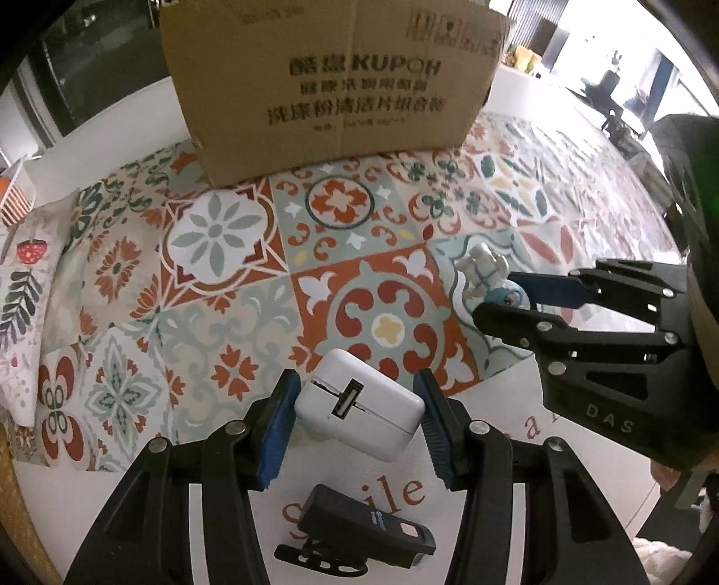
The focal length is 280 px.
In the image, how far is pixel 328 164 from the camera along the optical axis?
203mm

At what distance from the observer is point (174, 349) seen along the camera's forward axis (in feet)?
0.47

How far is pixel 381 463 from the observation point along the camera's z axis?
0.14 metres

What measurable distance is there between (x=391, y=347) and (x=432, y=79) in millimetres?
189

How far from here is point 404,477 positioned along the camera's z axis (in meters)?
0.13

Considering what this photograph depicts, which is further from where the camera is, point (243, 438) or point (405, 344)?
point (405, 344)

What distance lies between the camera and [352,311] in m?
0.16

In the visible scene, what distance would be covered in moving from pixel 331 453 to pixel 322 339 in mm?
65

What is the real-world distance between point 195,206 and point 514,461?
0.24 m

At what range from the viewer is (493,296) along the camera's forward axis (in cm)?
13.9

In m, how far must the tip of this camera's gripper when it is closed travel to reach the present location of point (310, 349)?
0.04

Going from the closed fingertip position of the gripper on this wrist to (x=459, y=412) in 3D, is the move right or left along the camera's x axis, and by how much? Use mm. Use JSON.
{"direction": "right", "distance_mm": 36}

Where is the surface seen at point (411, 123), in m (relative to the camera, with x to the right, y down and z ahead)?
(0.044, -0.146, 0.182)

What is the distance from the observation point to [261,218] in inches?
7.05

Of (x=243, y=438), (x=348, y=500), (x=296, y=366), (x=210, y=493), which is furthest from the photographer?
(x=296, y=366)

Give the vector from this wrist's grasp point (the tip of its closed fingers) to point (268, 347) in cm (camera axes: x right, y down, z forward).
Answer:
(-5.0, -1.2, 2.0)

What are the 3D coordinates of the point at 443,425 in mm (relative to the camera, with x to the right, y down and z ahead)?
(28, 38, 80)

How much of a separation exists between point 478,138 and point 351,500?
348 millimetres

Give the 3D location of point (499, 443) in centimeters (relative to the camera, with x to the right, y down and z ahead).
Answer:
(4.2, 4.0, 6.6)

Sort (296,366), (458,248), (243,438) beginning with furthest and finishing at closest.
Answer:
(458,248)
(296,366)
(243,438)

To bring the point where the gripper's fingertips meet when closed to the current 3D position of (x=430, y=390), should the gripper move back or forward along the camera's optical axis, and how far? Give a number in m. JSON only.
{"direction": "back", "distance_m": 0.032}

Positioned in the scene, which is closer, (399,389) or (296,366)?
(399,389)

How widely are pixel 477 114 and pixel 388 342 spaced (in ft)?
0.69

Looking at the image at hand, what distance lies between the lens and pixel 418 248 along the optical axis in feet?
0.60

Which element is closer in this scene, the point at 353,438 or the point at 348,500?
the point at 353,438

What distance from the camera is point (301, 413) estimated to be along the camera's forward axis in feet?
0.29

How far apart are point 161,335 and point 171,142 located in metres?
0.21
